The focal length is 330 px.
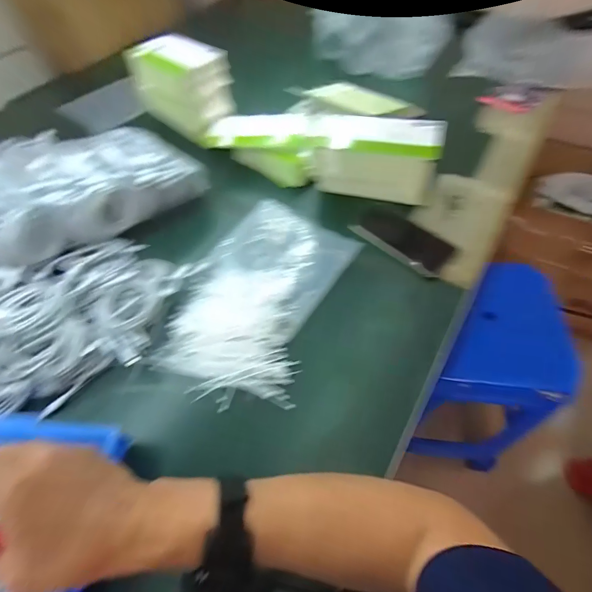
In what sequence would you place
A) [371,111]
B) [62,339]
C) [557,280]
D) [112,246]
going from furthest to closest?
1. [557,280]
2. [371,111]
3. [112,246]
4. [62,339]

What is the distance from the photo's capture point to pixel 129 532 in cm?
23.3

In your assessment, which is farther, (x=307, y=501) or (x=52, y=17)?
(x=52, y=17)

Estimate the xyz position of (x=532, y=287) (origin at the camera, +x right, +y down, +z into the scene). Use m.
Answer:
(0.469, -0.017, 0.654)

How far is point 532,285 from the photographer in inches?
25.76

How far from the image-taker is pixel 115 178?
46.6 cm

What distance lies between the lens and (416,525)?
0.259 meters

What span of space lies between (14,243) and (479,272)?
644mm

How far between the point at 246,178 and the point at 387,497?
0.544 m

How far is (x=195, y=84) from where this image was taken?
21.61 inches

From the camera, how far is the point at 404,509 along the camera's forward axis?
0.269 m

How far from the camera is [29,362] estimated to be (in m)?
0.414

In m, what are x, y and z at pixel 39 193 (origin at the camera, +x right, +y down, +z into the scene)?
(-0.339, -0.136, 0.436)

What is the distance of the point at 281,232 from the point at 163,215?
0.201 m

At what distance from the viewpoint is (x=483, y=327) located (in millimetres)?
680

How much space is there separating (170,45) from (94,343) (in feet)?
1.772

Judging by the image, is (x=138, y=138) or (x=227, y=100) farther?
(x=227, y=100)

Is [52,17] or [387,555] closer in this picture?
[387,555]

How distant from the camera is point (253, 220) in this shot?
1.786 feet

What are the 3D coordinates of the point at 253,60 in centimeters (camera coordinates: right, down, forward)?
(-11.3, -62.5, 87.4)

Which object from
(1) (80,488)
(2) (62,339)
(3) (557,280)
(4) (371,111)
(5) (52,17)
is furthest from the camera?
(3) (557,280)

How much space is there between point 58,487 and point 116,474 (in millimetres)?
42

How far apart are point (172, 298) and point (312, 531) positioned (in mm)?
335
